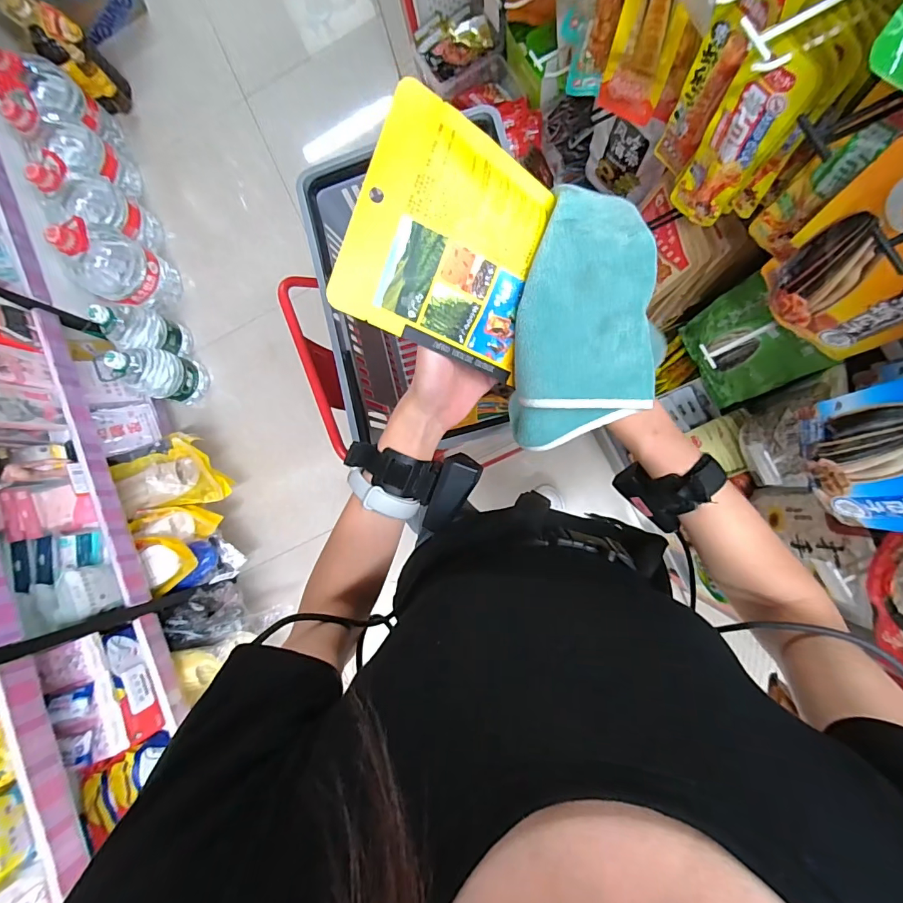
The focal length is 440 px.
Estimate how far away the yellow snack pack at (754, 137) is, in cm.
48.6
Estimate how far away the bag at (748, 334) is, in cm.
75.6
